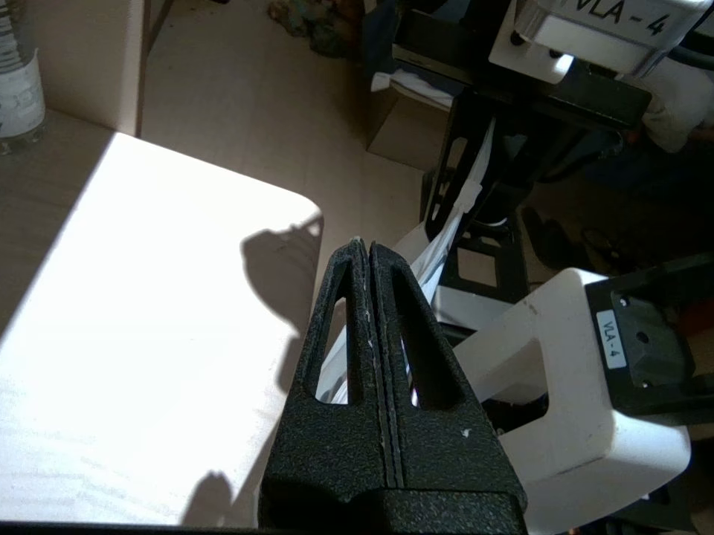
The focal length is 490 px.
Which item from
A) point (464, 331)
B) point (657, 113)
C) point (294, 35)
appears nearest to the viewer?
point (464, 331)

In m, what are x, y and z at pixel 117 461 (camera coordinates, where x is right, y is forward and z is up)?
(-0.151, 0.291, -0.122)

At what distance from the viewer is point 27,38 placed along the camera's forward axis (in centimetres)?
31.9

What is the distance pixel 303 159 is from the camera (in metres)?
1.644

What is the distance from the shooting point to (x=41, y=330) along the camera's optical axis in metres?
0.310

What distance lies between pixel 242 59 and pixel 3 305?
1672 millimetres

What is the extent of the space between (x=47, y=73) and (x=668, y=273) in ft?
1.579

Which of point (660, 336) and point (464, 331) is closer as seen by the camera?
point (660, 336)

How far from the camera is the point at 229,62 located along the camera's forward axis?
5.680 feet

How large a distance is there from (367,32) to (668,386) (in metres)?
1.466

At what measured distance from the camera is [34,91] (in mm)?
344

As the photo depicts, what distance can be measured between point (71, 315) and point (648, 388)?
37.5 centimetres

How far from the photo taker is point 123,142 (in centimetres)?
41.6

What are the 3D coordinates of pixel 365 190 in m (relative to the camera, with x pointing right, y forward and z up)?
(0.025, 1.697, 0.270)

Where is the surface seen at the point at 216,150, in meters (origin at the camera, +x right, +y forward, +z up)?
(-0.452, 1.514, 0.375)

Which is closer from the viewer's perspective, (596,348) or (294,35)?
(596,348)

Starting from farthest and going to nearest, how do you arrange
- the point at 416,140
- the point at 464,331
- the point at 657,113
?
the point at 416,140, the point at 657,113, the point at 464,331

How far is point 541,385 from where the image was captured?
464 mm

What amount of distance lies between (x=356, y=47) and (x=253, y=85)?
0.547m

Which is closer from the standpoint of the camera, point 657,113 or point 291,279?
point 291,279

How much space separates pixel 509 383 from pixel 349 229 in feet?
3.755

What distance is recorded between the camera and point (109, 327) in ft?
1.084

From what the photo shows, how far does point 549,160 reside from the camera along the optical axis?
57.5cm
